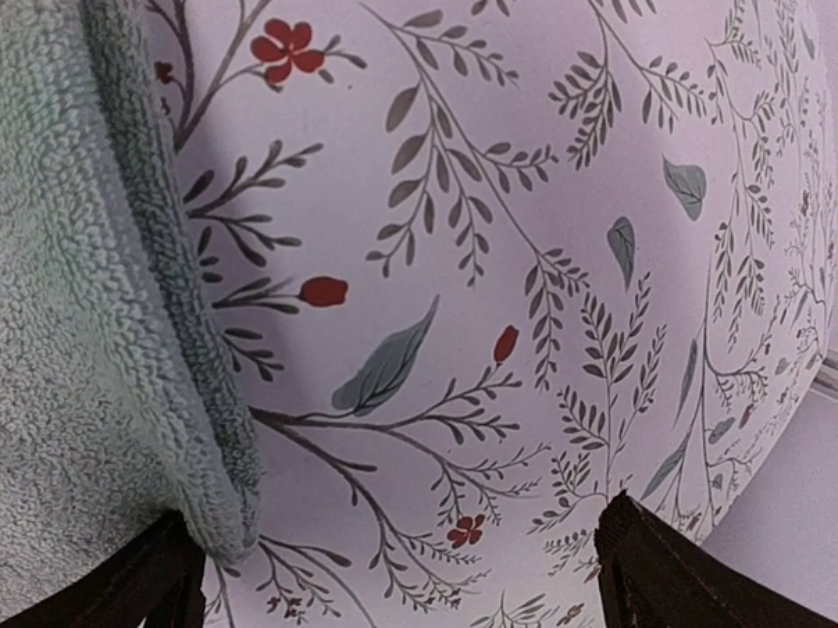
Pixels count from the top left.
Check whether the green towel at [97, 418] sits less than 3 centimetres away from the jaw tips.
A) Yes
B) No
B
